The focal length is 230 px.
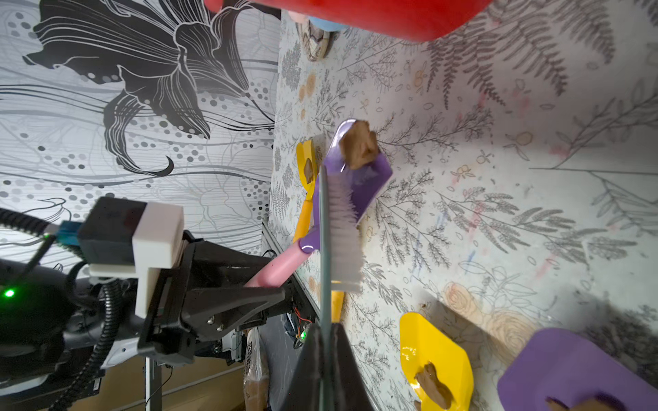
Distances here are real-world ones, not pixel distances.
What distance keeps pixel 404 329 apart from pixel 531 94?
19.5 cm

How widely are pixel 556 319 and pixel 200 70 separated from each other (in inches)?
28.56

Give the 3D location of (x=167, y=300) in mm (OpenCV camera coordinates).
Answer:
(-129, 72, 187)

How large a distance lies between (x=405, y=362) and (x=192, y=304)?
202 mm

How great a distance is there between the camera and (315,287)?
0.430m

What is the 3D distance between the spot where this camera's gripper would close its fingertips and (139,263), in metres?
0.133

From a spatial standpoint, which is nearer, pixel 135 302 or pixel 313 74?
pixel 135 302

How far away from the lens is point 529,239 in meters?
0.150

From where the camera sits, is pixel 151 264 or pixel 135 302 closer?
pixel 151 264

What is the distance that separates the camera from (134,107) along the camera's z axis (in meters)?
0.532

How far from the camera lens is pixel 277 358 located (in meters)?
0.655

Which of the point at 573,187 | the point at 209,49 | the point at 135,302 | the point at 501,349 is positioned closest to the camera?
the point at 573,187

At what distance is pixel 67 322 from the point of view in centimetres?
17.7

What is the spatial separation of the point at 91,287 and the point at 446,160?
319mm

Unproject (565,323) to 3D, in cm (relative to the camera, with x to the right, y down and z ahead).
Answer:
(14.2, 6.5, 13.6)

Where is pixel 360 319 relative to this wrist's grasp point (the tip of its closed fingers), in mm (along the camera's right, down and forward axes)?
(46, 93, 216)

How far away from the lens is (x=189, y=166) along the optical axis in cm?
62.4

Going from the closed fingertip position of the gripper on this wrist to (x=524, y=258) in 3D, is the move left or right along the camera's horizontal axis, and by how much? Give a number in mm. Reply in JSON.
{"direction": "right", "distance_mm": 130}

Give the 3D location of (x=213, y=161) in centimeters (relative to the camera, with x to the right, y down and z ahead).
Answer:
(-31.7, -11.5, 64.8)

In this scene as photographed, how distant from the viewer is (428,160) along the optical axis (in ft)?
0.700

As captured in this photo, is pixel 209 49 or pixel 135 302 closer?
pixel 135 302

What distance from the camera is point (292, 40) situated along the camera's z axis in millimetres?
497

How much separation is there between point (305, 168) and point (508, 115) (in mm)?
314

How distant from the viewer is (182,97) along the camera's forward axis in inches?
22.40

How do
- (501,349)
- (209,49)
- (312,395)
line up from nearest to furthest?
(312,395)
(501,349)
(209,49)

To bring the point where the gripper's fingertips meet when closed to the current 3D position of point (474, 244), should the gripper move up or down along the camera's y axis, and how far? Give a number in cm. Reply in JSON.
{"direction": "up", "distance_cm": 2.2}

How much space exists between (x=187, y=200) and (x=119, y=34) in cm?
36.7
